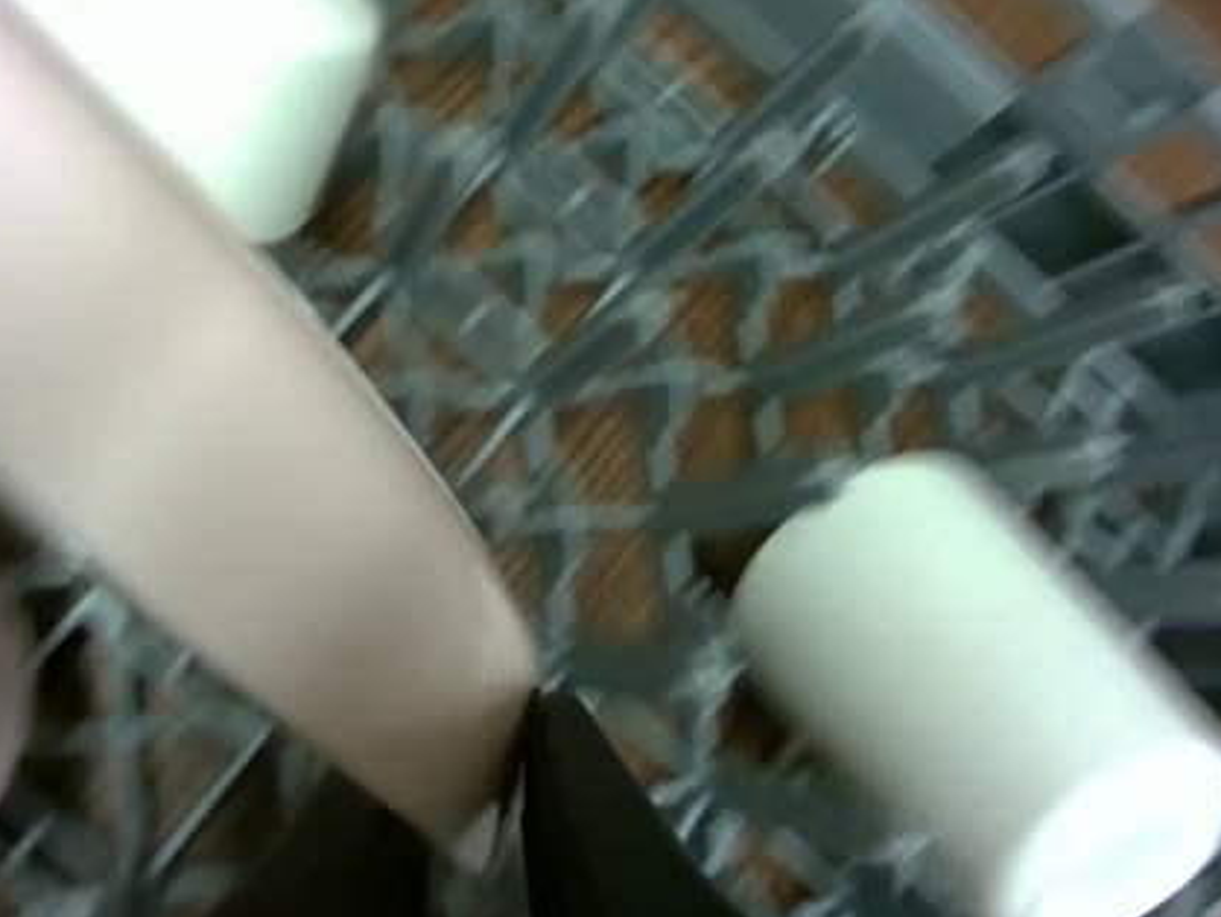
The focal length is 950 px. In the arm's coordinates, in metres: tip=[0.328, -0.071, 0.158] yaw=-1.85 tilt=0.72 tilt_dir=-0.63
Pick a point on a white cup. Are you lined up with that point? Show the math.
White cup: at (982, 664)
Spot straight below the gripper: (300, 672)
Offset right in the image ≈ 0.125 m
Offset up in the image ≈ 0.005 m
Image right, in the arm's axes = (cos(yaw), sin(yaw)) = (cos(-1.85), sin(-1.85)) = (-0.276, -0.961)
Image up, in the arm's axes = (-sin(yaw), cos(yaw)) = (0.961, -0.276)
Move = offset right * image right + offset up * image up = 0.125 * (-0.276, -0.961) + 0.005 * (0.961, -0.276) = (-0.030, -0.122) m
New position = tip + move = (0.328, -0.071) + (-0.030, -0.122) = (0.298, -0.193) m
Distance to move = sqrt((-0.030)^2 + (-0.122)^2) = 0.126 m
Lined up (within 0.02 m)? 0.126 >= 0.02, so no
